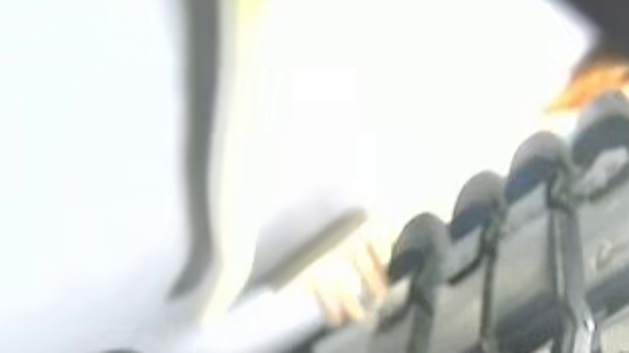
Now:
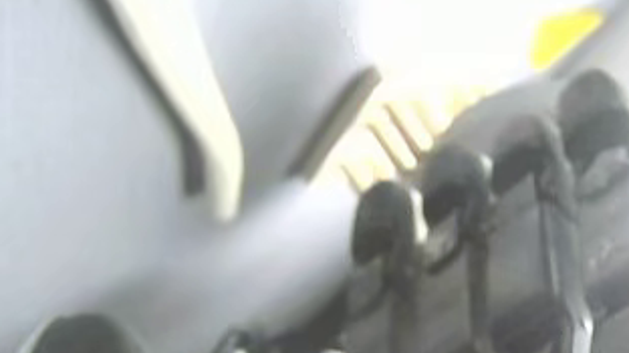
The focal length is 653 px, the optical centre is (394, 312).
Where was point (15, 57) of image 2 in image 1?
[107, 185]
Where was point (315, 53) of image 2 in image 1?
[331, 196]
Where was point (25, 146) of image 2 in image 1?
[68, 252]
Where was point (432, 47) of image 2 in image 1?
[415, 196]
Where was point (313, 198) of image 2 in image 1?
[270, 302]
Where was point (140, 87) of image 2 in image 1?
[187, 212]
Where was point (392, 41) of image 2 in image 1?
[390, 191]
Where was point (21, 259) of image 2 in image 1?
[0, 346]
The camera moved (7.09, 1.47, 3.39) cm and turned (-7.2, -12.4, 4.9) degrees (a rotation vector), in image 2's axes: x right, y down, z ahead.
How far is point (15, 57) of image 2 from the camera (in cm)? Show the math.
Match in image 1: (107, 185)
Lens distortion: small
With the camera's turn undone = (107, 185) rotated by (7.2, 12.4, -4.9) degrees = (245, 128)
Disparity in x = 245 − 15 = 230 px
Pixels from centre = 245 − 394 = -149 px
Depth = (focal length × move right − pixels from centre × move ahead) / disparity = (653 × 7.09 − (-149) × 3.39) / 230 = (4629.77 − (-505.11)) / 230 = 5134.88 / 230 = 22.3 cm
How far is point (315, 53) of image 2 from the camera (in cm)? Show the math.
Match in image 1: (331, 196)
Lens distortion: small
With the camera's turn undone = (331, 196) rotated by (7.2, 12.4, -4.9) degrees = (460, 109)
Disparity in x = 460 − 315 = 145 px
Pixels from centre = 460 − 394 = 66 px
Depth = (focal length × move right − pixels from centre × move ahead) / disparity = (653 × 7.09 − 66 × 3.39) / 145 = (4629.77 − 223.74) / 145 = 4406.03 / 145 = 30.4 cm
